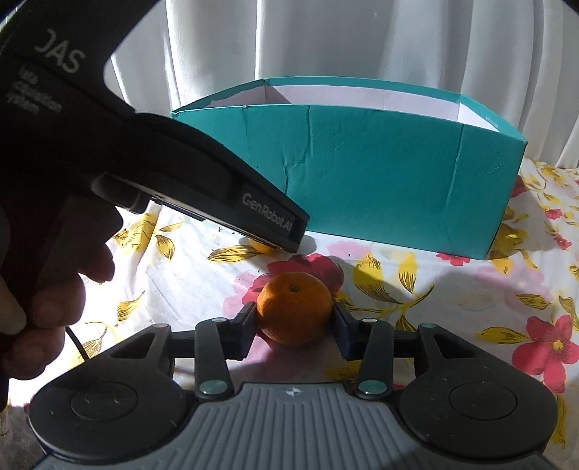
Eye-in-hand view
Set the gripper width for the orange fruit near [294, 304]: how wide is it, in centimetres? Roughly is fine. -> Around 4 centimetres across.
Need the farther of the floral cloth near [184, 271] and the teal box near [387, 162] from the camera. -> That's the floral cloth.
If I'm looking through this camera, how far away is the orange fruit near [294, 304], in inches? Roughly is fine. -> Close to 5 inches.
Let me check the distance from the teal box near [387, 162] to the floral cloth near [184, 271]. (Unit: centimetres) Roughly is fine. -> Estimated: 18 centimetres.
